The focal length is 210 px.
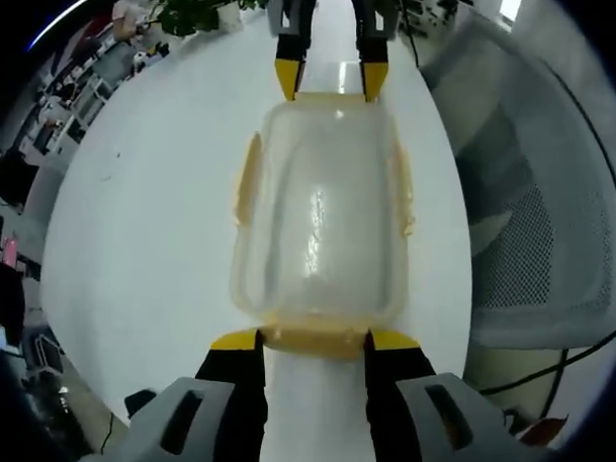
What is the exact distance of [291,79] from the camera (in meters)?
0.15

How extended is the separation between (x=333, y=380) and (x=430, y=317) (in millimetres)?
106

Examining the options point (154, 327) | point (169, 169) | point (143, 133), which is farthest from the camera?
point (143, 133)

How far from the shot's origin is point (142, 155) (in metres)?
0.29

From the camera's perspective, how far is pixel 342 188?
195 millimetres

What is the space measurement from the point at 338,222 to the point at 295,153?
0.257ft

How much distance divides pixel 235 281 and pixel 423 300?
177 mm

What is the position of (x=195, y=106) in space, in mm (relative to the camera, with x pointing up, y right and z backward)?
(222, -203, -300)

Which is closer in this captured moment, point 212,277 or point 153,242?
point 212,277

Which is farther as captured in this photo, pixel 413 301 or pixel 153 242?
pixel 153 242

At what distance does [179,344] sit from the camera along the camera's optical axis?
0.18 metres

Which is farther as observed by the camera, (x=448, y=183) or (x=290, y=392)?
(x=448, y=183)

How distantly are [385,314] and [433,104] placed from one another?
0.30 metres

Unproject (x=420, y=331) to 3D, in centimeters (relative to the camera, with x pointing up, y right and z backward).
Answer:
(-9.2, 10.2, -16.1)

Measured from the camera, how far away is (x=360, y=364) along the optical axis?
0.16 metres

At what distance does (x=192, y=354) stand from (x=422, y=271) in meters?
0.25

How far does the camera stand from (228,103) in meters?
0.28

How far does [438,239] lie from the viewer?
18.4 centimetres

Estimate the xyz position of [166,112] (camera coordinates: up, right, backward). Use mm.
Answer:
(239, -290, -317)

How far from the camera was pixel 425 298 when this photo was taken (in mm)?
170

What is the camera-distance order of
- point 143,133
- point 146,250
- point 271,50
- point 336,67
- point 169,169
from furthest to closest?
point 271,50
point 143,133
point 336,67
point 169,169
point 146,250

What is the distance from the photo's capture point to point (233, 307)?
19.0 cm

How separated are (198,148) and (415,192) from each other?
28.4cm
